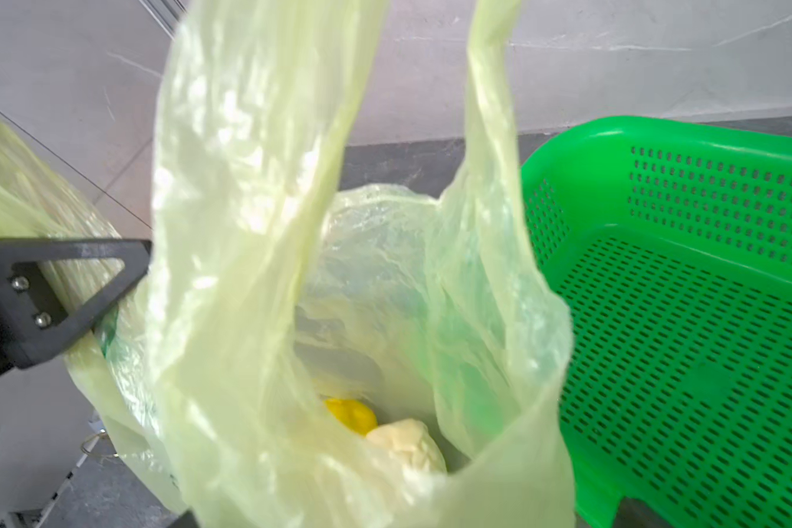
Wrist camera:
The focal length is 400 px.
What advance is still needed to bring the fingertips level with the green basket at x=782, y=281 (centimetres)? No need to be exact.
approx. 22 cm
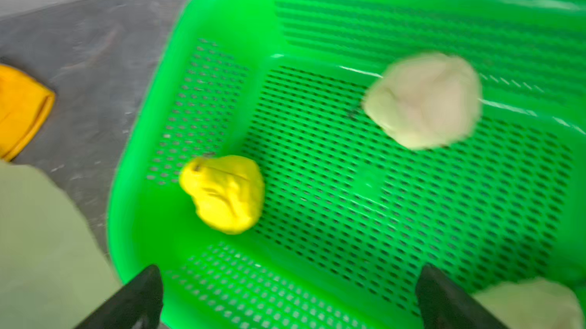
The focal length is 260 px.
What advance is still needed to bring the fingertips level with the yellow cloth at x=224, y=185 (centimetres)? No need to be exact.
approx. 12 cm
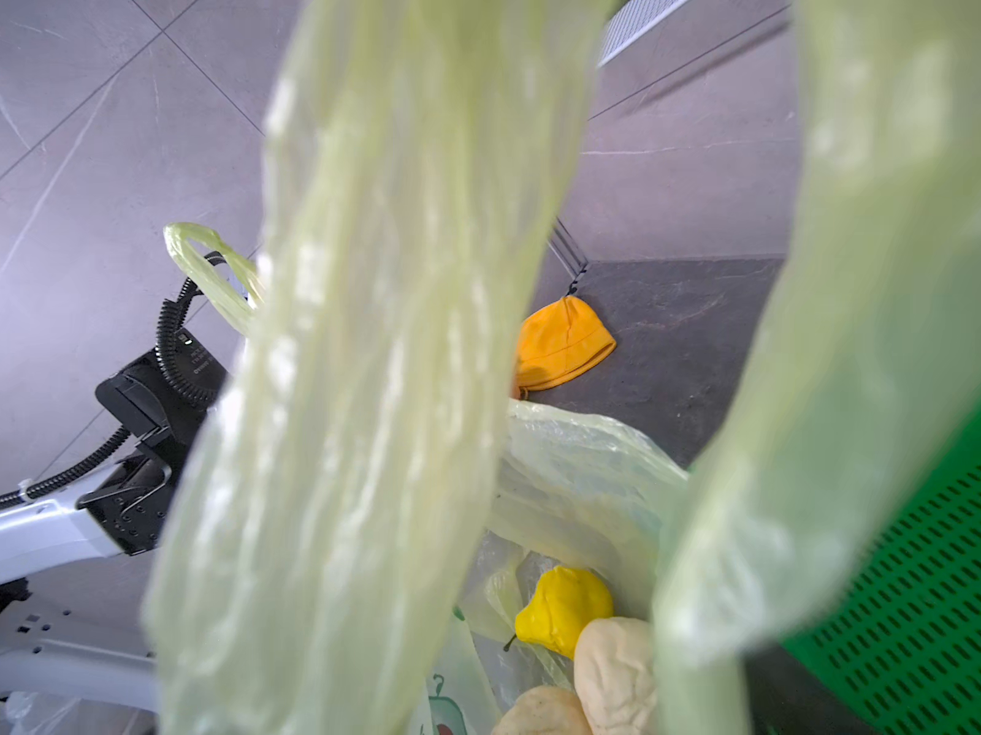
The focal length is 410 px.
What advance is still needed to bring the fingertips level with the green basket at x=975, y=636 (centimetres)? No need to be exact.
approx. 7 cm
